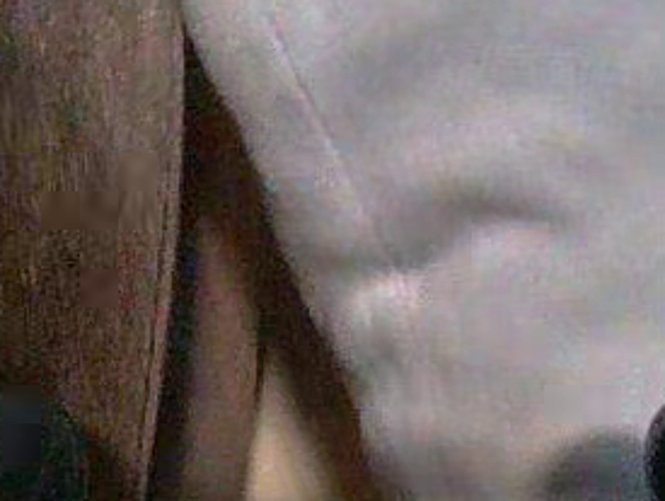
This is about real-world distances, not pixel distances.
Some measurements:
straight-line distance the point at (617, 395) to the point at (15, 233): 8.8 cm
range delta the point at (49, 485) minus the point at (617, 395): -5.1 cm
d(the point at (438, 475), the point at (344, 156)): 5.4 cm
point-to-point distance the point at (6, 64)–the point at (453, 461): 9.2 cm
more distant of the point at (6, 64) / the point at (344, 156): the point at (344, 156)
